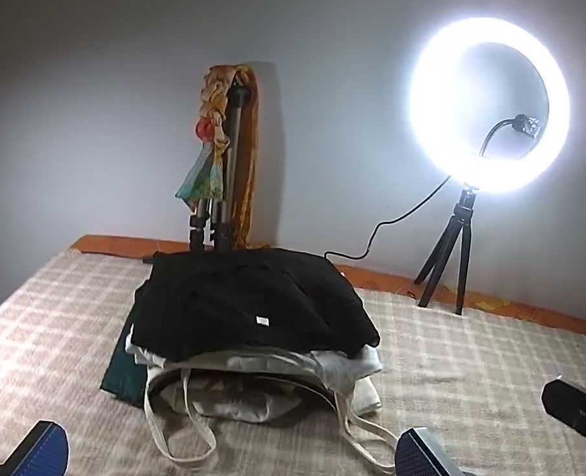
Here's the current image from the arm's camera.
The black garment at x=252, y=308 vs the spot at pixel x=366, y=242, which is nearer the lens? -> the black garment at x=252, y=308
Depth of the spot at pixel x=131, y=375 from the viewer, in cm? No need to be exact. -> roughly 43 centimeters
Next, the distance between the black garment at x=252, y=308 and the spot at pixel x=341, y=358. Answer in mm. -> roughly 120 millimeters
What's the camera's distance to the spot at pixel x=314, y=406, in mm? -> roughly 453 millimeters
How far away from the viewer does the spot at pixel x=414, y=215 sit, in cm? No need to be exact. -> roughly 69 centimeters
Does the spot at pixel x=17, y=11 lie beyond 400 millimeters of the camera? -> yep
